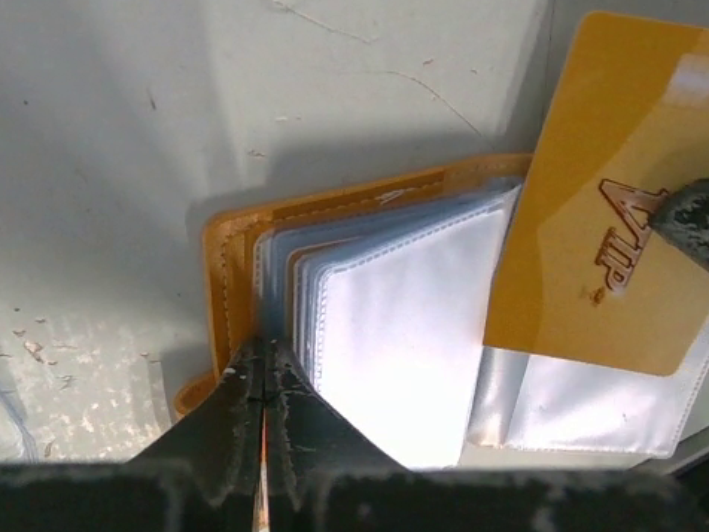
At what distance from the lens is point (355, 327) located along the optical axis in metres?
0.140

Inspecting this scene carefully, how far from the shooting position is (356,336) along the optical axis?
14.2 centimetres

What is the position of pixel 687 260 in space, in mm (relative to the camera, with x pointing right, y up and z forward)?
(79, 1, 165)

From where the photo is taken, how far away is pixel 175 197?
0.122 meters

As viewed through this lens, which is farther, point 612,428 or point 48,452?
point 612,428

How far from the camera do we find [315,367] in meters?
0.139

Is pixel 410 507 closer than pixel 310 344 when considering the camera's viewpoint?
Yes

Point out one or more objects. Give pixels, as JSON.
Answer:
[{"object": "clear sleeves", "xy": [388, 340]}]

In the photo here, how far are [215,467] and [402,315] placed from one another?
7.9 cm

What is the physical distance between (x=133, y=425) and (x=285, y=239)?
0.192 feet

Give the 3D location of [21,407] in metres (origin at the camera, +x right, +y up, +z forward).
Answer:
(-0.070, -0.030, 0.127)

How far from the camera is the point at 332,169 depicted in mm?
138

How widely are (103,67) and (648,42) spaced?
0.110 m

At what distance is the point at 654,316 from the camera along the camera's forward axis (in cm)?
17.1

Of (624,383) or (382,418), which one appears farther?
(624,383)

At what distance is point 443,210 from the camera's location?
147 millimetres

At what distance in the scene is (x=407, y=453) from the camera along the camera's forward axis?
17.5cm

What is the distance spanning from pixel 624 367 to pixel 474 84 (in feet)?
0.283
